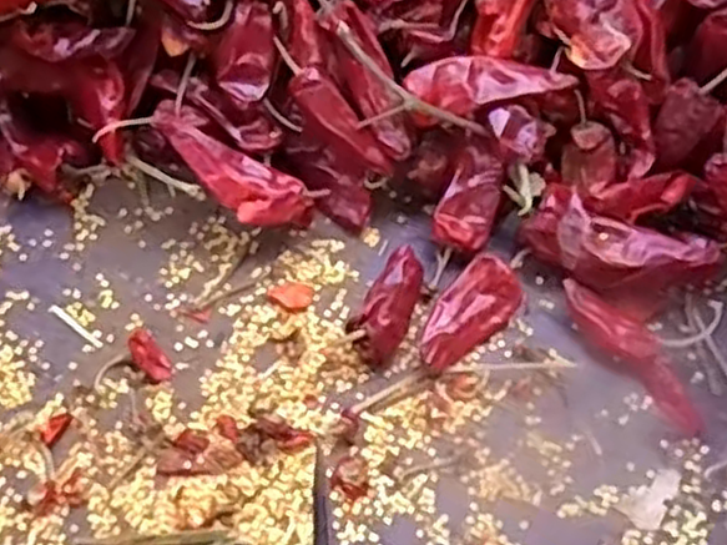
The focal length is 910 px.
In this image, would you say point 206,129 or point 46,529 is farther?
point 206,129

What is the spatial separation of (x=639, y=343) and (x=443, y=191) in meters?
0.12

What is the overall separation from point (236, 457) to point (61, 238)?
0.15 metres

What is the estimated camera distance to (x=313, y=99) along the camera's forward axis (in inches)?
18.09

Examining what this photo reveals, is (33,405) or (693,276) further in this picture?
(693,276)

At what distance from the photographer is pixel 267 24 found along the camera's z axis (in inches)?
18.23

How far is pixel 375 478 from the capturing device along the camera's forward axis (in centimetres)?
42.6

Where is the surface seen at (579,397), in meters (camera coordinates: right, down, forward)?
(0.106, 0.061, 0.451)

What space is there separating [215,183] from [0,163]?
0.391 ft

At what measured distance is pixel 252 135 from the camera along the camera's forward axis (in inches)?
18.54

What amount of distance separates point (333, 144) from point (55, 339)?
6.88 inches

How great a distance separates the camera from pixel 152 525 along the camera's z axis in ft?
1.33

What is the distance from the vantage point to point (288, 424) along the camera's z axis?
1.410 ft

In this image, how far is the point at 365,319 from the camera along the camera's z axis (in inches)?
17.28

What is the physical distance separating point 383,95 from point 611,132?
12.4 centimetres

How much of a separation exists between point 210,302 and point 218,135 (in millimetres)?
88

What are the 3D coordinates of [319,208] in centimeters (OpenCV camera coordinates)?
(-2.3, -3.4, 48.7)

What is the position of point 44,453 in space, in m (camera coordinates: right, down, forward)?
(-0.148, 0.084, 0.421)

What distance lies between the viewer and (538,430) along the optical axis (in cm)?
44.3

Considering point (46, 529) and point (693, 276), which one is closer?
point (46, 529)

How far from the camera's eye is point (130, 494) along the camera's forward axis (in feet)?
1.36
